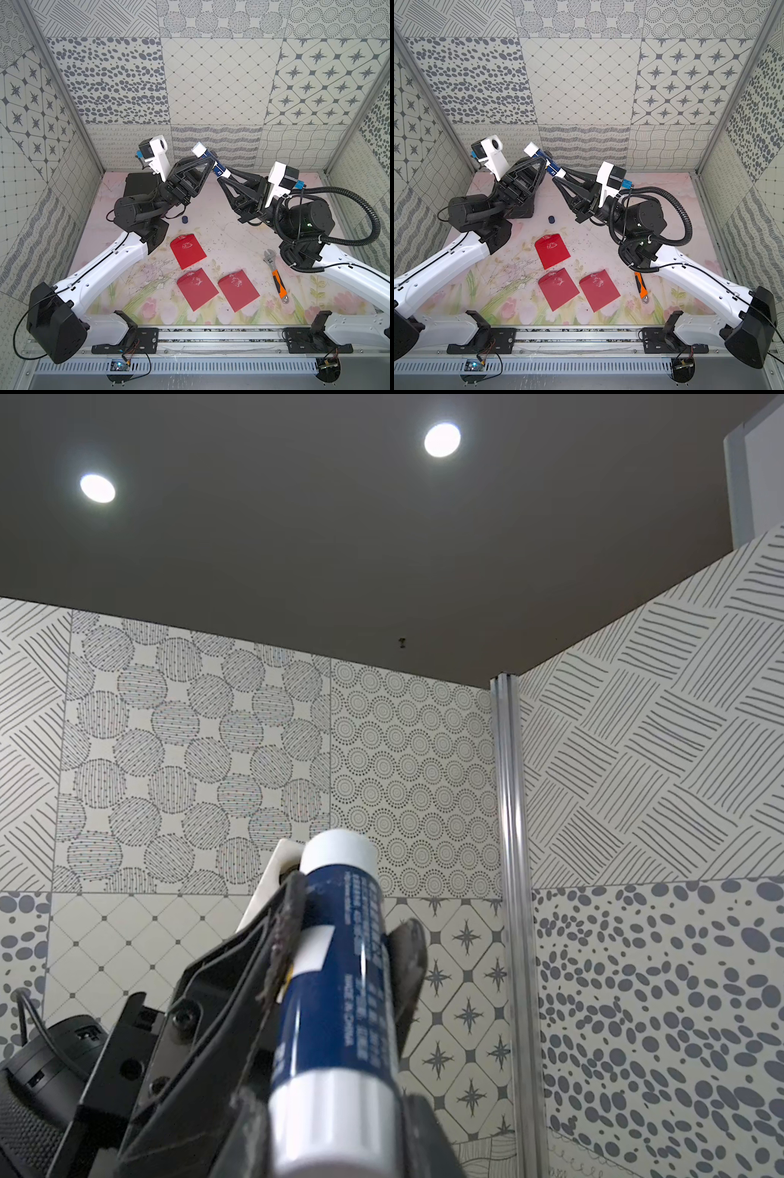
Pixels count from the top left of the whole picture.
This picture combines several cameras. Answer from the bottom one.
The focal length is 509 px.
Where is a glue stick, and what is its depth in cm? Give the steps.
Position in the image: (334, 992)
Edge pixels: (279, 1034), (396, 1034)
Size in the image = 396 − 279 = 117 px
Real size ≈ 2.2 cm
Distance = focal length × real size / size in the image = 509 × 2.2 / 117 = 9.6 cm
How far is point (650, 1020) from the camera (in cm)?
62.7
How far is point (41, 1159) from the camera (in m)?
0.195
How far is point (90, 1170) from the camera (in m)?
0.139
